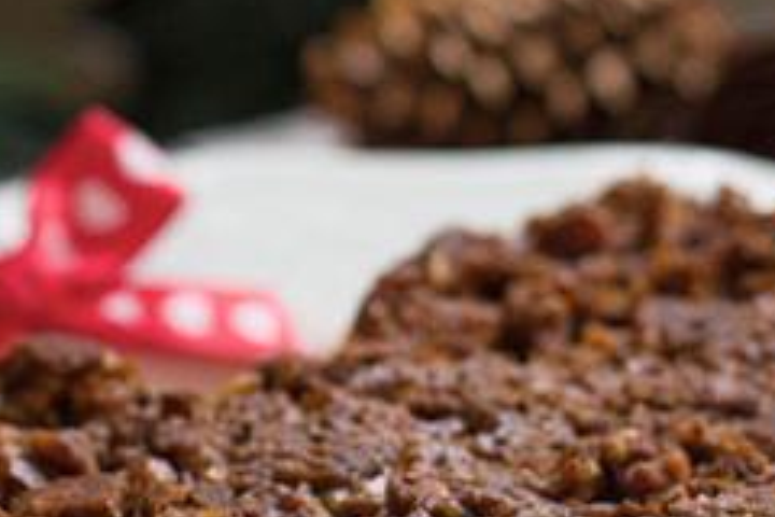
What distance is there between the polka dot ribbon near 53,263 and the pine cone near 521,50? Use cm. about 18.1 centimetres
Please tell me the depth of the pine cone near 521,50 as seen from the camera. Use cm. about 85.8 centimetres
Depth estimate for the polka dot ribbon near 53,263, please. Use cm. about 70.4 centimetres
